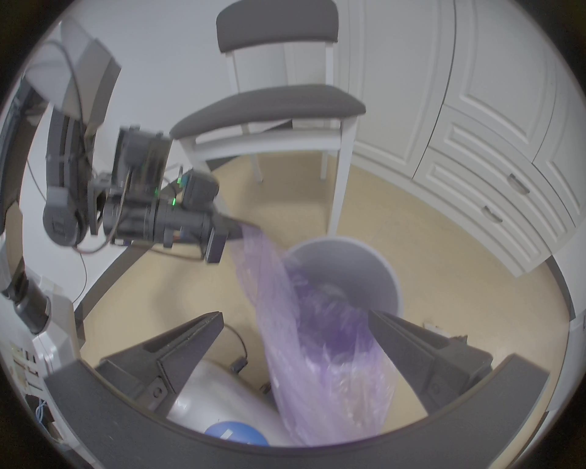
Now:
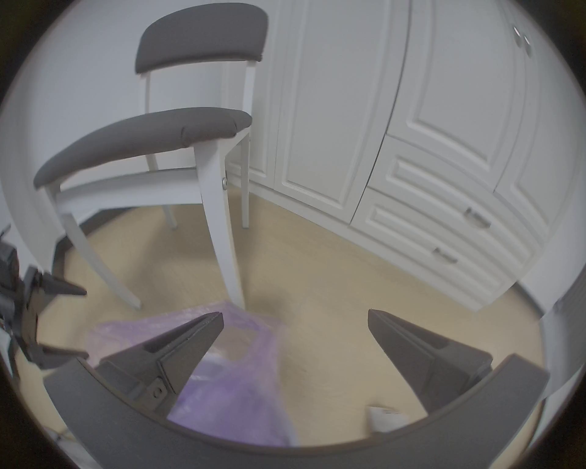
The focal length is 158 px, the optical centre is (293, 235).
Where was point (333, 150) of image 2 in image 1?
[399, 114]
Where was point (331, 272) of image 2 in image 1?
[397, 217]
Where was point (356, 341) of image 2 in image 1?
[415, 271]
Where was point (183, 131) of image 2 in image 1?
[347, 111]
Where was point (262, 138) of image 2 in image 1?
hidden
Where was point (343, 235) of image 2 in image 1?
[406, 189]
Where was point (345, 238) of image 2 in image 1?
[407, 192]
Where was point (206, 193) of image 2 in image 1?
[345, 145]
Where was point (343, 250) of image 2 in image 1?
[406, 201]
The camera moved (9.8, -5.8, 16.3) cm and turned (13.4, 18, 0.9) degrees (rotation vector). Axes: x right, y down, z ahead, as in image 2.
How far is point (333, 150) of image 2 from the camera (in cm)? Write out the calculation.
Match in image 1: (399, 114)
Lens distortion: too large to triangulate
Depth ≈ 51.3 cm
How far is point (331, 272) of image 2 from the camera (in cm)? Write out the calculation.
Match in image 1: (397, 217)
Lens distortion: too large to triangulate
Depth ≈ 55.1 cm
